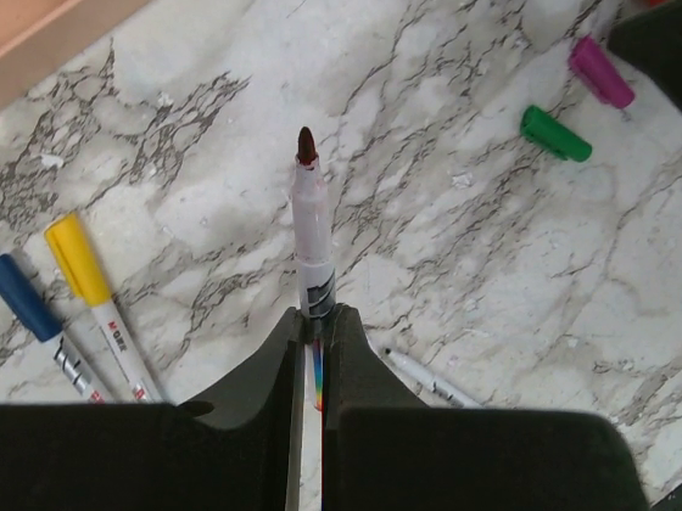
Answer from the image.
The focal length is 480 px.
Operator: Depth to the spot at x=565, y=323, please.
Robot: ~28 cm.
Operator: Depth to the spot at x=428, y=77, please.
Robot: ~23 cm.
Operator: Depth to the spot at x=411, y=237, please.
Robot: ~25 cm.
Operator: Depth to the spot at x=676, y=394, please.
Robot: ~31 cm.
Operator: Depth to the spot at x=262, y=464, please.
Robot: ~5 cm.
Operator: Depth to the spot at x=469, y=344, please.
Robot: ~27 cm.
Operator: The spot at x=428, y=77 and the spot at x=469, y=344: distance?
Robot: ~14 cm.
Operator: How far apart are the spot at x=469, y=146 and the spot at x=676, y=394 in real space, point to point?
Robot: ~22 cm.
